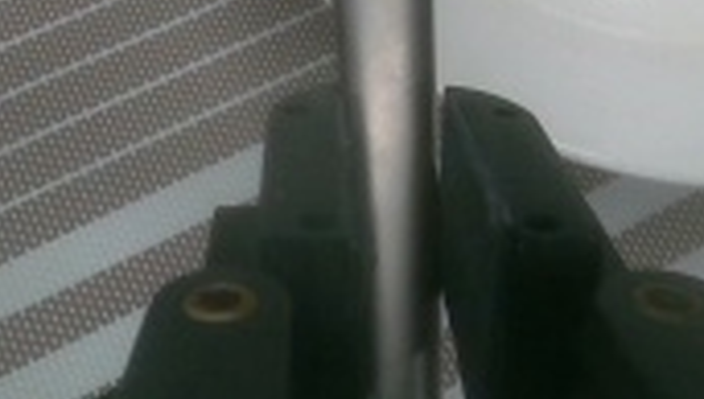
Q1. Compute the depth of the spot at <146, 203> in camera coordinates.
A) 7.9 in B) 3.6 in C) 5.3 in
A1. A

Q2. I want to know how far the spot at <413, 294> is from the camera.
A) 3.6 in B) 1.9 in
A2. A

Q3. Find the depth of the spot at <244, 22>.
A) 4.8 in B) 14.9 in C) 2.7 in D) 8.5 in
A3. D

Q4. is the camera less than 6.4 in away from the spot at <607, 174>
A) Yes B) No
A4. B

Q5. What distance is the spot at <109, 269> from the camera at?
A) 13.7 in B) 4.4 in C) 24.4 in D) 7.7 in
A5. D

